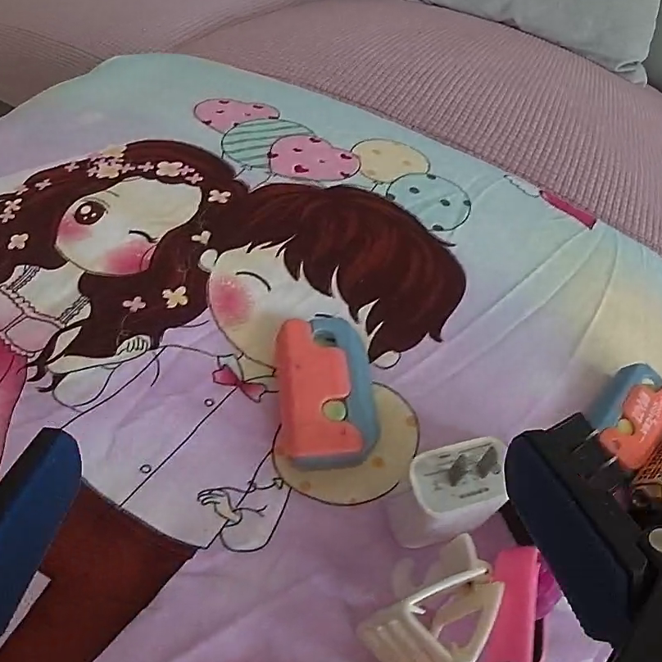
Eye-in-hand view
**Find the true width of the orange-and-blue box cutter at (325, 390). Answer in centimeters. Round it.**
About 4 centimeters

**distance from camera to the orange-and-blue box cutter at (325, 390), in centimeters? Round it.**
About 21 centimeters

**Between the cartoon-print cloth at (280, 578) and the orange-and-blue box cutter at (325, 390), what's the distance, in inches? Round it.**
About 3 inches

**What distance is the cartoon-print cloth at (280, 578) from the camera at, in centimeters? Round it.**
About 17 centimeters

